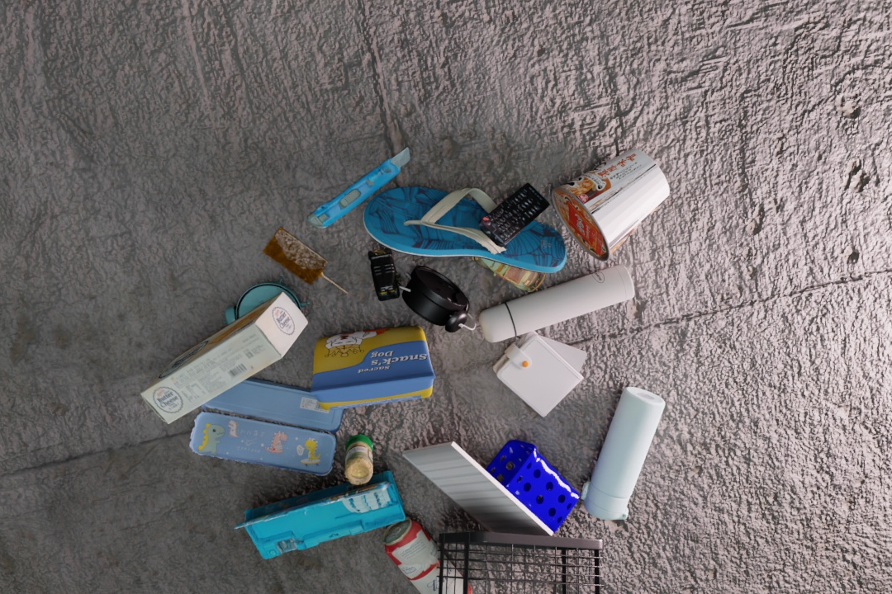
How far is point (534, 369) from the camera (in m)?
1.113
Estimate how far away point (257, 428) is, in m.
1.097
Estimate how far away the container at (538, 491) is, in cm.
114.4
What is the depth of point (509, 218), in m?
1.013
